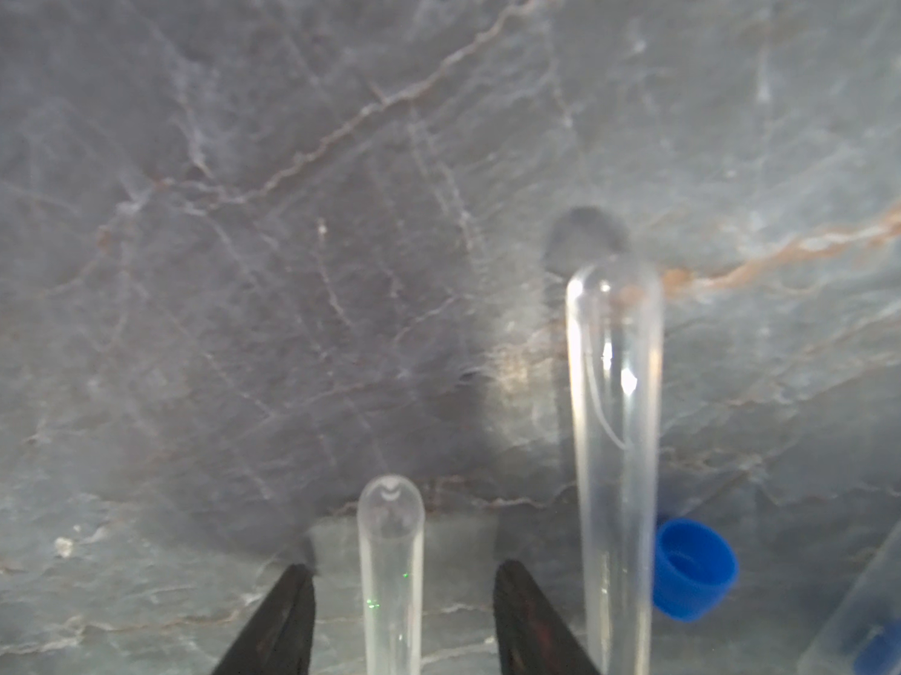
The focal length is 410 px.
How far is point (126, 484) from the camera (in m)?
0.084
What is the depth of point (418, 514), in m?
0.091
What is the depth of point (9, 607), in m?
0.101
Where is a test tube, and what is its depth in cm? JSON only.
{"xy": [389, 515], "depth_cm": 9.1}
